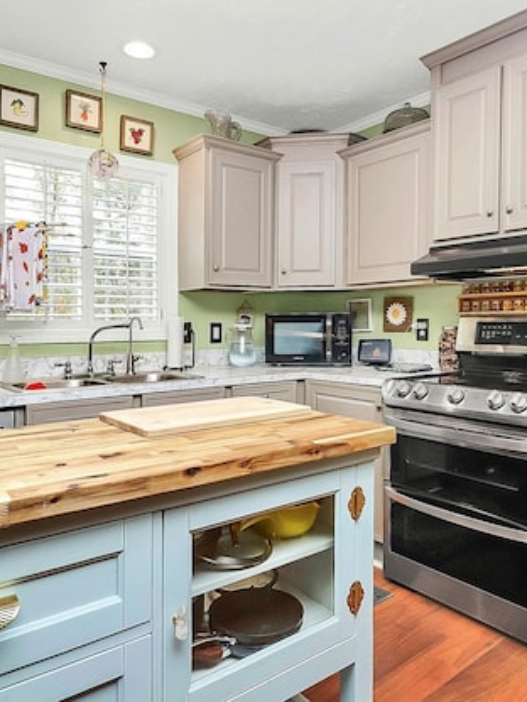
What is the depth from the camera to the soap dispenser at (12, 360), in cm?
284.4
